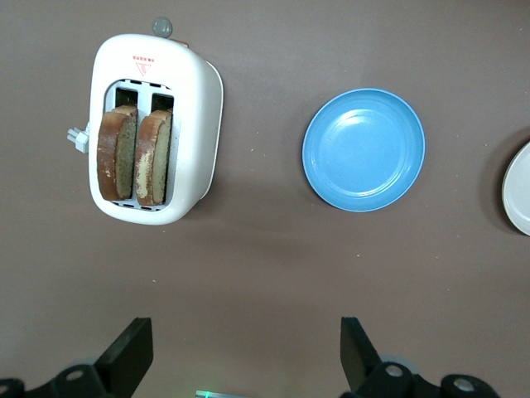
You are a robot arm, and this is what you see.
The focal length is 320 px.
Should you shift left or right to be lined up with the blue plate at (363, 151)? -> right
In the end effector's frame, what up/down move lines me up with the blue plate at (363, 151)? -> up: 11.4 cm
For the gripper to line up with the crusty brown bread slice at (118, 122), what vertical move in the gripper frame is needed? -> up: 13.0 cm
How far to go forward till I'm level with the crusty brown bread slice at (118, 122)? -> ~17.9 cm
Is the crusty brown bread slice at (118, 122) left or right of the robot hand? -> left
